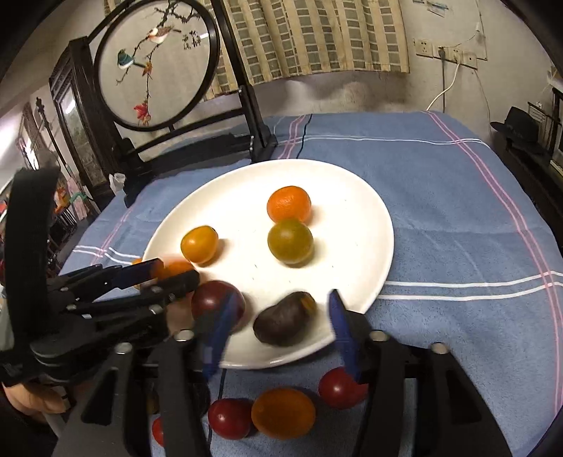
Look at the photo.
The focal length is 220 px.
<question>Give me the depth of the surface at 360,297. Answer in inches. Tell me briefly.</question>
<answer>The distance from the camera to the surface at 360,297 is 5.4 in.</answer>
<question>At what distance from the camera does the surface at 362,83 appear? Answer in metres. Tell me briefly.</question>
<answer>The z-distance from the camera to the surface at 362,83 is 0.729 m.</answer>
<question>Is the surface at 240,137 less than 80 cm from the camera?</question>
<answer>Yes</answer>
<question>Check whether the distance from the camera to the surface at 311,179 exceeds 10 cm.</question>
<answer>Yes</answer>
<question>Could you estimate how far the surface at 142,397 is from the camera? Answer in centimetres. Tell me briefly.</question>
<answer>The distance between the lens and the surface at 142,397 is 4.8 cm.</answer>
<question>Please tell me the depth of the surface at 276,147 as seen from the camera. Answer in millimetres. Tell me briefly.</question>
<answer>The range from the camera to the surface at 276,147 is 402 mm.</answer>
